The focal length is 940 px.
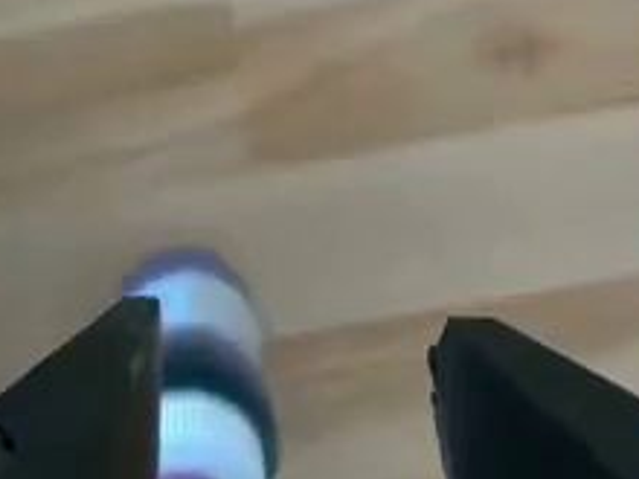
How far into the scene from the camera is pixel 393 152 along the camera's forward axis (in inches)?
9.49

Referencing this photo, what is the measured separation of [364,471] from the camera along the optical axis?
10.35 inches

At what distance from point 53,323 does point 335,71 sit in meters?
0.097

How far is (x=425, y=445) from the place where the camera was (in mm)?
263

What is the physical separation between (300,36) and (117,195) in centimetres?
6.1

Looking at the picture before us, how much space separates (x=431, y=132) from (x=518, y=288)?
0.048 metres

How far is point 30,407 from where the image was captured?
0.075m

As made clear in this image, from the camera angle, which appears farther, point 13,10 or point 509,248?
point 509,248

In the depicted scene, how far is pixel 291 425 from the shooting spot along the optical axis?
25.6 centimetres

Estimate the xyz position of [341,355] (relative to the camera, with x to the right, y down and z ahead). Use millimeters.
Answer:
(5, 30, 253)

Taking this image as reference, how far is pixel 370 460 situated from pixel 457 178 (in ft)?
0.263

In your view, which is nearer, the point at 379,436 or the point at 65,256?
the point at 65,256

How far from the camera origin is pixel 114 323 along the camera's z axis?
0.094m

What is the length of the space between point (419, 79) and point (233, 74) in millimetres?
47

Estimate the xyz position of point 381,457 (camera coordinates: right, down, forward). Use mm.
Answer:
(16, 59, 262)

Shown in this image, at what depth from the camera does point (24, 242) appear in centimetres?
23.5

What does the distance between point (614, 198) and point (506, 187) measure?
0.094 feet

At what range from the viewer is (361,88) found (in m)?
0.236

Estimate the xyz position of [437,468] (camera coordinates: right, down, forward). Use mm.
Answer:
(31, 62, 265)

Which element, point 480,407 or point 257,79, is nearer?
point 480,407

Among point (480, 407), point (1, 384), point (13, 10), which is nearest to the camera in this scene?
point (480, 407)

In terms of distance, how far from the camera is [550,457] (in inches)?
3.20

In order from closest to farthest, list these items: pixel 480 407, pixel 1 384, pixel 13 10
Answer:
pixel 480 407, pixel 13 10, pixel 1 384
